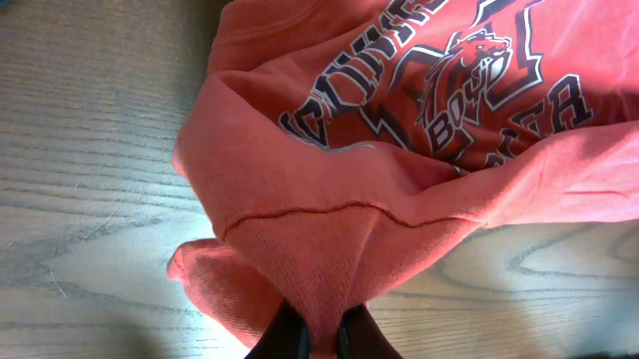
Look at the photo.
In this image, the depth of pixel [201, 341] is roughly 10 in.
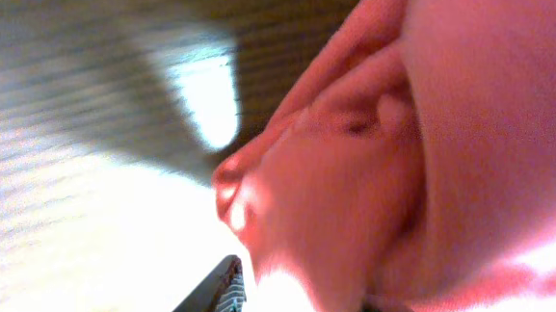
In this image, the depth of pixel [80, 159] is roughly 4 in.
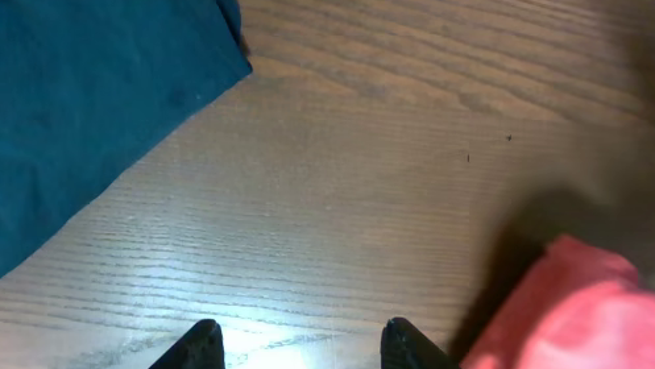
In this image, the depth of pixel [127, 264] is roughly 11 in.
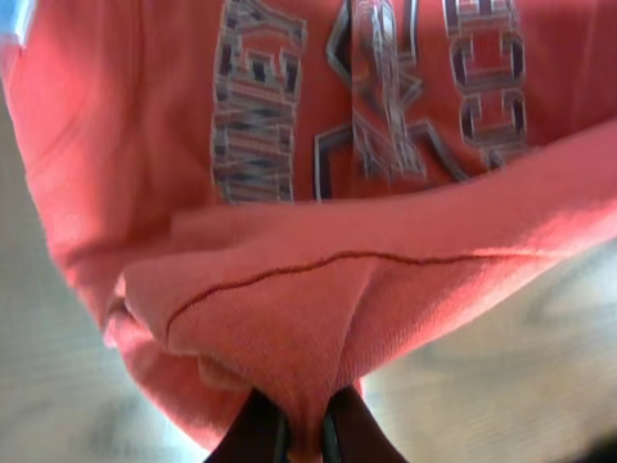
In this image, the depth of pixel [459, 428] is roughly 13 in.
